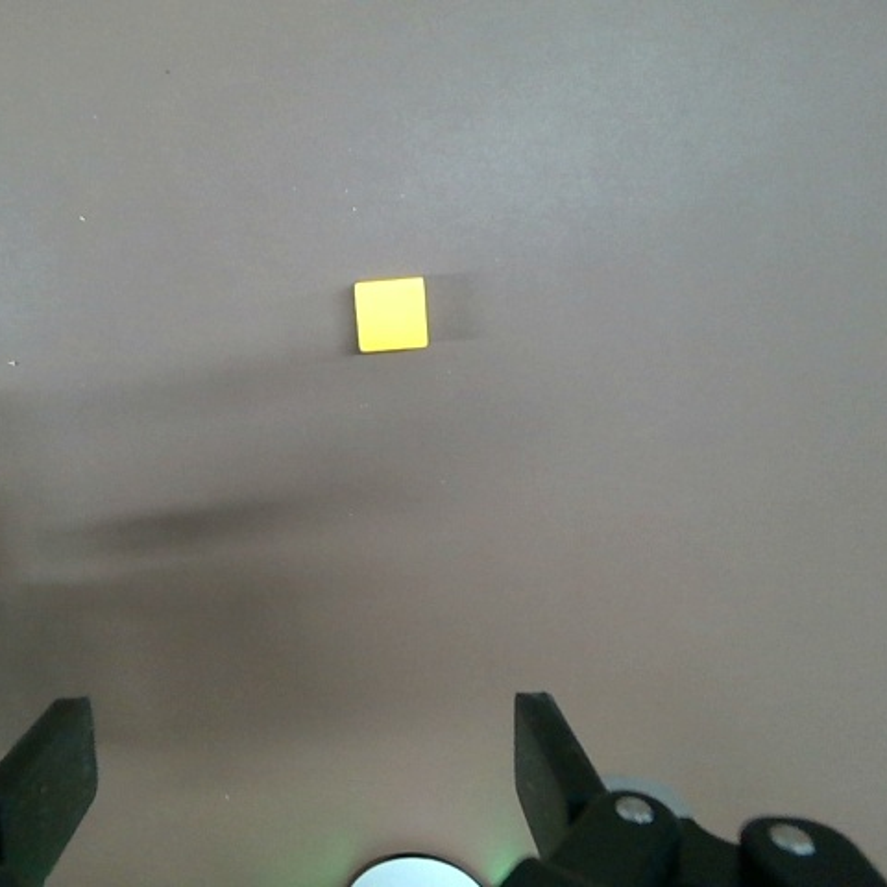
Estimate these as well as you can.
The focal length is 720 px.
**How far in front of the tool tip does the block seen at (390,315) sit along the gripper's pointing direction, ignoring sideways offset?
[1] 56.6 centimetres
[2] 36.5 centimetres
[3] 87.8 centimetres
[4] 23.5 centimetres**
2

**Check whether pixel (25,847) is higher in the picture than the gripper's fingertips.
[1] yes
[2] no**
2

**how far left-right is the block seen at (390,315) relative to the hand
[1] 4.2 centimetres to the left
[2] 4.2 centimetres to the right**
2

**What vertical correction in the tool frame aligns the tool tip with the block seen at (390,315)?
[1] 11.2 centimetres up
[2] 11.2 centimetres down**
1

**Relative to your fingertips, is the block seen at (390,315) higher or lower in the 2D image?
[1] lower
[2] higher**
2

